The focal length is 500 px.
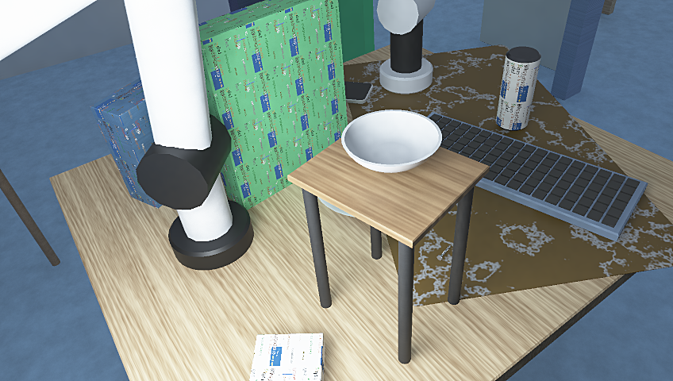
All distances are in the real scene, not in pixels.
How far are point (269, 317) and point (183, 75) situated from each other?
29.9 cm

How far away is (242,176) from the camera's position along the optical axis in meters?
0.723

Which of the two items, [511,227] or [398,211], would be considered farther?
[511,227]

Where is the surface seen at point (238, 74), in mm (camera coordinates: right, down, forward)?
(-126, -149, 639)

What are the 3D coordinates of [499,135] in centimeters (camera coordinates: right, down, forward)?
(27.0, -9.1, 82.6)

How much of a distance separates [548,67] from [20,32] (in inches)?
96.74

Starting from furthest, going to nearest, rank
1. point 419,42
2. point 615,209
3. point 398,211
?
point 419,42, point 615,209, point 398,211

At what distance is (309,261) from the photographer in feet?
2.204

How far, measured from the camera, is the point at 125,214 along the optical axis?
0.775 m

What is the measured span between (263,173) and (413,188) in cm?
34.4

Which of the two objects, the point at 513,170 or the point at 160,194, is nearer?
the point at 160,194

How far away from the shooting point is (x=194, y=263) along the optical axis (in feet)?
2.172

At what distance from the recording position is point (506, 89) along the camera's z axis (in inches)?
32.21

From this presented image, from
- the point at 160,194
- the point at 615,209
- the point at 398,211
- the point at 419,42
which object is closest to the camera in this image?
the point at 398,211

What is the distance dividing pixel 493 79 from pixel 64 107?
2310mm

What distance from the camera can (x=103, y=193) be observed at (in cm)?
82.1

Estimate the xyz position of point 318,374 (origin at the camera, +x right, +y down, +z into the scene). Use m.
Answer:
(-0.018, 0.190, 0.516)

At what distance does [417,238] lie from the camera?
409mm

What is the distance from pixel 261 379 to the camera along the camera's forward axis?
51.7cm

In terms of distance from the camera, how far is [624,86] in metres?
2.277

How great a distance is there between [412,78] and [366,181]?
0.549 metres

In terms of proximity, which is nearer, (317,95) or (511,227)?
(511,227)

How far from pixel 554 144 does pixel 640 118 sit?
1.562 m
